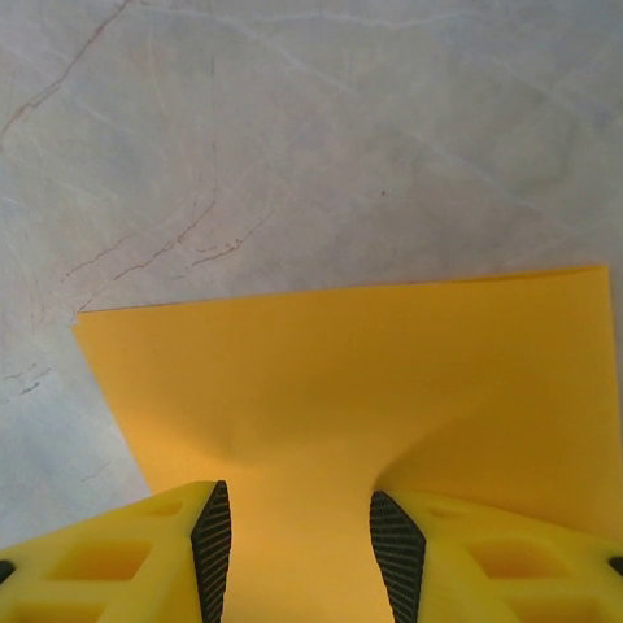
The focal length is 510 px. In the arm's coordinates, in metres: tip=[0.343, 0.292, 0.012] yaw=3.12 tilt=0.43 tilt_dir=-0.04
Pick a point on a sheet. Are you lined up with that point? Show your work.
Sheet: at (384, 364)
Spot straight below the gripper: (314, 495)
Gap right in the picture ≈ 0.012 m
Gap up in the picture ≈ 0.031 m
Picture right, in the arm's axes = (cos(yaw), sin(yaw)) = (cos(3.12), sin(3.12)) = (-1.000, 0.022)
Picture up, in the arm's axes = (-sin(yaw), cos(yaw)) = (-0.022, -1.000)
Move = gap right * picture right + gap up * picture up = 0.012 * (-1.000, 0.022) + 0.031 * (-0.022, -1.000) = (-0.013, -0.031) m
Target = tip + move = (0.343, 0.292) + (-0.013, -0.031) = (0.330, 0.261) m
Length of the move = sqrt((-0.013)^2 + (-0.031)^2) = 0.034 m
Lined up (within 0.02 m)? 0.034 >= 0.02, so no
